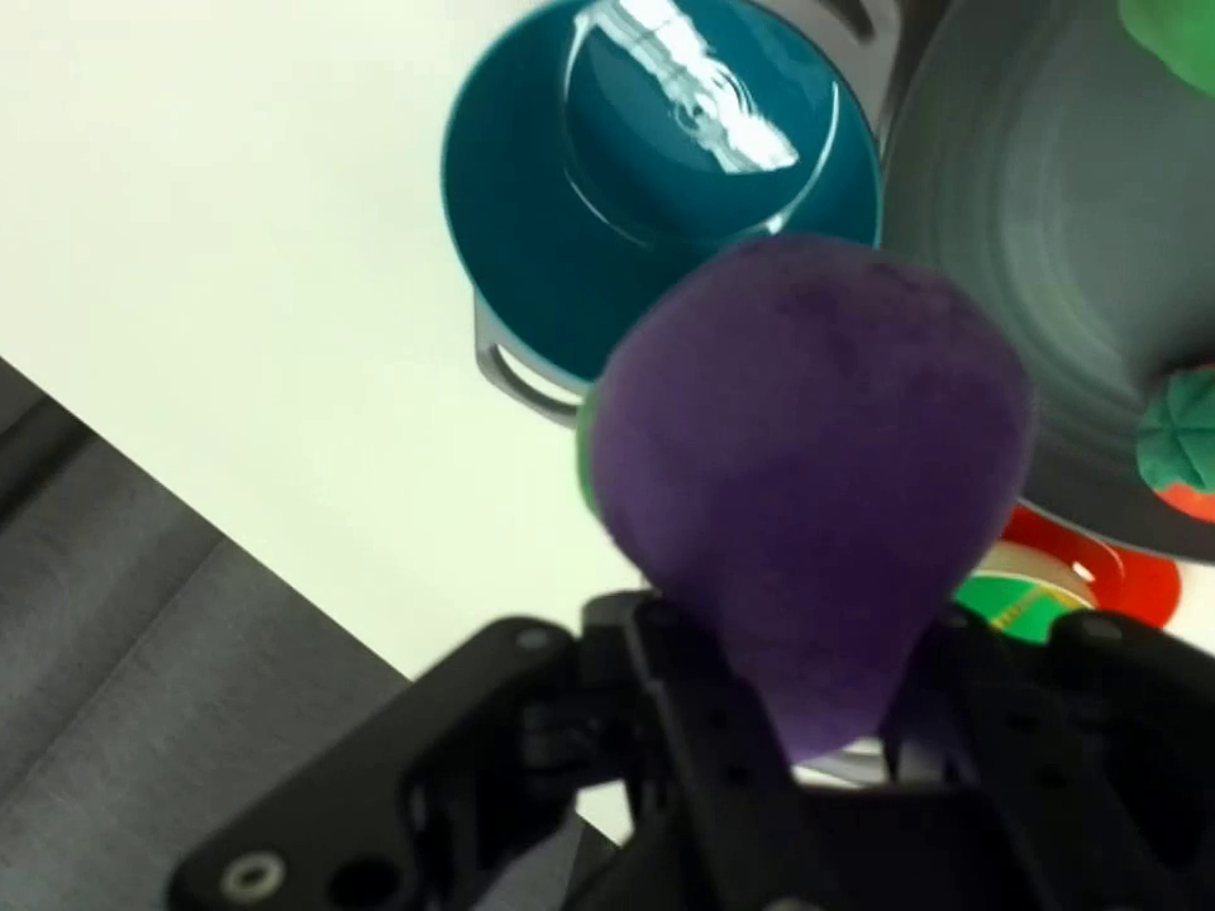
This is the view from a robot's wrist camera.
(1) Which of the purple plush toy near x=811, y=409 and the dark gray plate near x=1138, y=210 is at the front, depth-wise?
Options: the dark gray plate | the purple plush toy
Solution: the purple plush toy
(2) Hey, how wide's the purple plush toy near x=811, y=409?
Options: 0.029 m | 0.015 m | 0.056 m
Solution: 0.056 m
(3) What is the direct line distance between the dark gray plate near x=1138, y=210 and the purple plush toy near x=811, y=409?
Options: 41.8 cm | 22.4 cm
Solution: 22.4 cm
